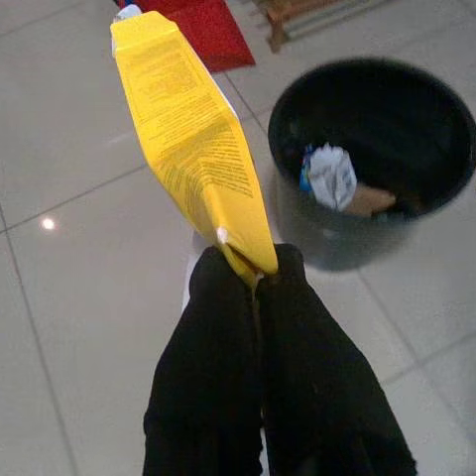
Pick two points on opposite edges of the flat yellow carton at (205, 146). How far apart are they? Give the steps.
Actual span ~ 3.0 cm
Opposite edges: (151, 170), (243, 131)
Span in the image = sqrt((243 - 151)**2 + (170 - 131)**2) = 100 px
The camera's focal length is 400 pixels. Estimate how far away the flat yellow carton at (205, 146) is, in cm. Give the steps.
Depth = focal length * actual span / span in the image = 400 * 3.0 / 100 = 12.0 cm
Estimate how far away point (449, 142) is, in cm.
52.5
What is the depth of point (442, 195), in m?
0.463
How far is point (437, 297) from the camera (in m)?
0.664
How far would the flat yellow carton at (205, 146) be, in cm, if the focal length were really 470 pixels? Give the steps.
Depth = focal length * actual span / span in the image = 470 * 3.0 / 100 = 14.1 cm
